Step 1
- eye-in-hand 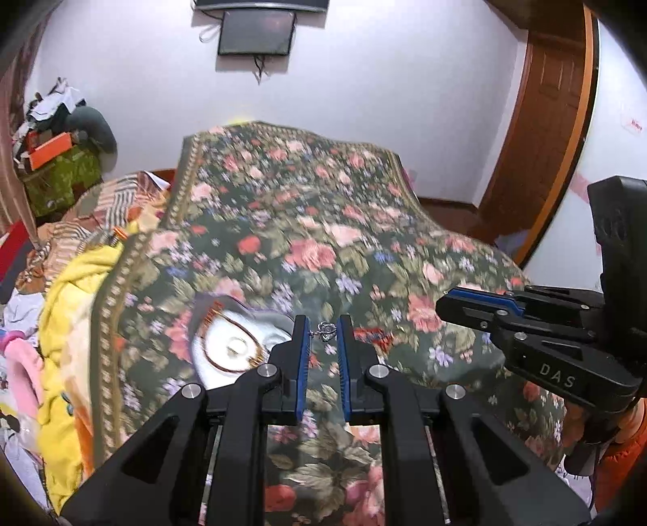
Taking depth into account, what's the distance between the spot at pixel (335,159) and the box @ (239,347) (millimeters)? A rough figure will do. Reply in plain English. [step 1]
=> Straight line: 676 millimeters.
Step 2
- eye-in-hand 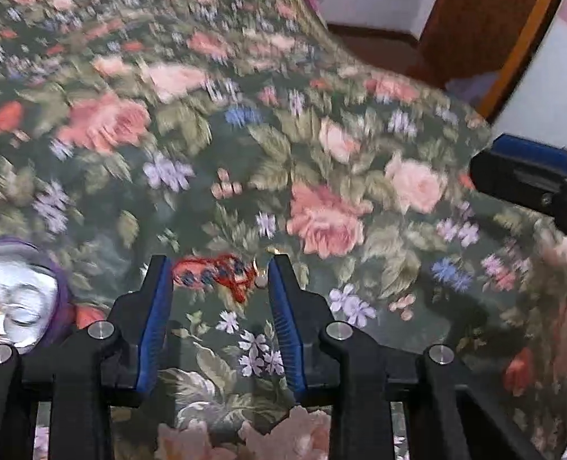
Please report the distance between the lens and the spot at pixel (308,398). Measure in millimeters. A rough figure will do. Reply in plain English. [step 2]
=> 75 millimeters, roughly.
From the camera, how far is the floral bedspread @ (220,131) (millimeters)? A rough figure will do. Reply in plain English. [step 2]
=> Approximately 218 millimeters.
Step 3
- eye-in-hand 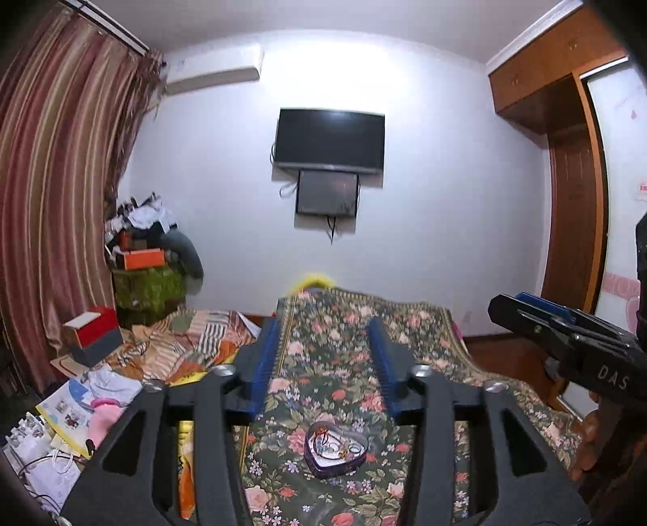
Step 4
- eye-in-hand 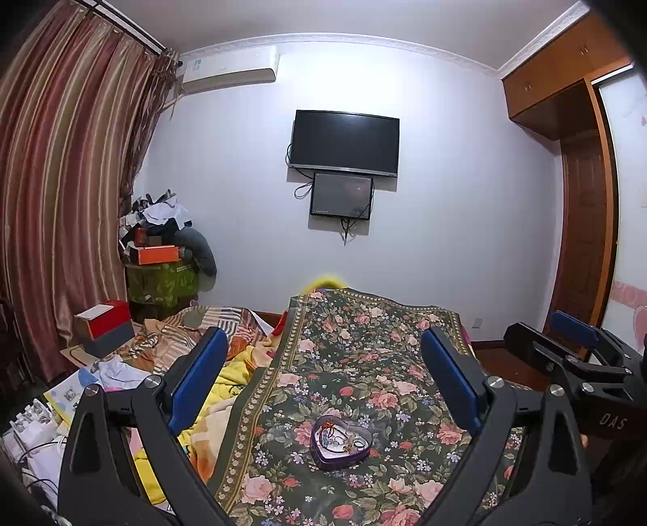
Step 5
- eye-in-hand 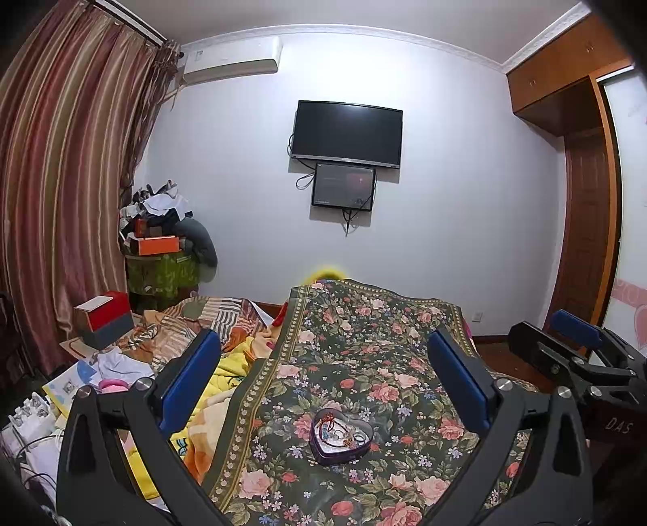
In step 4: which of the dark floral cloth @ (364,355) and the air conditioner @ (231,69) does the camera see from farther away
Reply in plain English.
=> The air conditioner.
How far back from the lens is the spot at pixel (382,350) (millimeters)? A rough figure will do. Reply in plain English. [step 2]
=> Roughly 82 millimeters from the viewpoint.
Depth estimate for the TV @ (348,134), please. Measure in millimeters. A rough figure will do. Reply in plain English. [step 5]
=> 1499 millimeters or so.
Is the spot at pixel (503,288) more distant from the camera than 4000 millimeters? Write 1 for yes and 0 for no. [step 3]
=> 0
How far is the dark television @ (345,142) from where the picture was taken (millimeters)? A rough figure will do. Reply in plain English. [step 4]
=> 1536 millimeters.
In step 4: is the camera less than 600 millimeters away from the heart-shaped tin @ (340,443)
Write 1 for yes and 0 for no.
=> 1
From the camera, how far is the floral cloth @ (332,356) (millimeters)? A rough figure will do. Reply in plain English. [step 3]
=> The depth is 736 millimeters.
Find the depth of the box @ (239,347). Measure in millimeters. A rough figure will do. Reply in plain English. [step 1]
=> I'd say 192 millimeters.
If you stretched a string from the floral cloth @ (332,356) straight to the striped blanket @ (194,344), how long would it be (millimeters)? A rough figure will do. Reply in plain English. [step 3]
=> Close to 610 millimeters.
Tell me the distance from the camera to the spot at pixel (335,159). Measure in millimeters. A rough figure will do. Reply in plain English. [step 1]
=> The camera is 733 millimeters from the spot at pixel (335,159).
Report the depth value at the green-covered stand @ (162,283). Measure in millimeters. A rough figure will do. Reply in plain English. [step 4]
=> 1331 millimeters from the camera.
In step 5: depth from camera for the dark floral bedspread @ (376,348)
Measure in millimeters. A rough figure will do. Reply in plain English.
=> Estimated at 691 millimeters.
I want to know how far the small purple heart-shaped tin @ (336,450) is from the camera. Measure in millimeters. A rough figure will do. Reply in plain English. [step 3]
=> Depth: 298 millimeters.
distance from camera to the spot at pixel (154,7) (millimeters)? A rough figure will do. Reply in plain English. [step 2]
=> Roughly 430 millimeters.
